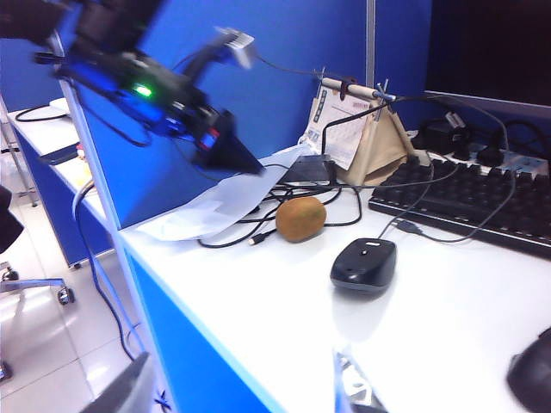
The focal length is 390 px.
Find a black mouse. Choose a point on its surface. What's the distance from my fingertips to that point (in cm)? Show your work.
Where the fingertips would meet: pixel (243, 357), depth: about 9.6 cm
Black mouse: pixel (362, 268), depth: about 39.9 cm
Forward = object depth - fingertip depth = 39.9 - 9.6 = 30.3 cm
Right of the fingertips: about 9.3 cm
Down from the fingertips: about 2.8 cm
Total distance = sqrt(forward^2 + right^2 + down^2) = sqrt(30.3^2 + 9.3^2 + 2.8^2) = 31.8 cm
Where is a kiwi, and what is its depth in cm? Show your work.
Position in the image: (301, 217)
Edges: (277, 226), (325, 210)
Size in the image = sqrt((325 - 277)^2 + (226 - 210)^2) = 51 px
True size: about 6.8 cm
Distance from the camera = focal length * true size / size in the image = 390 * 6.8 / 51 = 52.0 cm
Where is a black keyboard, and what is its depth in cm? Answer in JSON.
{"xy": [460, 201], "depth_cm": 50.7}
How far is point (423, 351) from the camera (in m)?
0.356
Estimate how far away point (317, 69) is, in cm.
74.5
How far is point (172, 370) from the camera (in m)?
0.782
